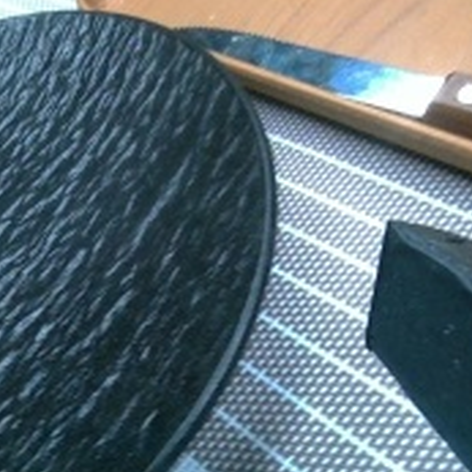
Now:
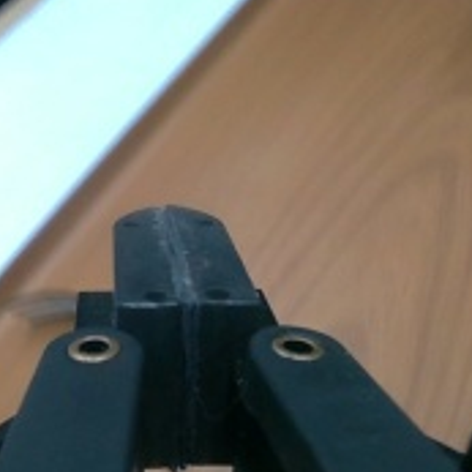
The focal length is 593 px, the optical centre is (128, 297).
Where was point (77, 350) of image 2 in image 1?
on the gripper
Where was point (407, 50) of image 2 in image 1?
out of view
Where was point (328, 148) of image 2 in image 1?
out of view
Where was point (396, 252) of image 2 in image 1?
out of view
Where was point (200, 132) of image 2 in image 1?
out of view
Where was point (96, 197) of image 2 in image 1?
out of view
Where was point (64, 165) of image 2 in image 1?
out of view
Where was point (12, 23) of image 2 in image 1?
out of view
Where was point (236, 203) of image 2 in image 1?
out of view
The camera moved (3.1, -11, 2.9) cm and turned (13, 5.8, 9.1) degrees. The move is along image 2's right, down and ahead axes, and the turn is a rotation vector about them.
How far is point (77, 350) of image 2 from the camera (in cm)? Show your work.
Match in image 1: it moves with the camera, so can't triangulate
Depth ≈ 7.8 cm
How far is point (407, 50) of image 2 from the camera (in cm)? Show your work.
Match in image 1: out of view, so can't triangulate
Depth ≈ 28.5 cm
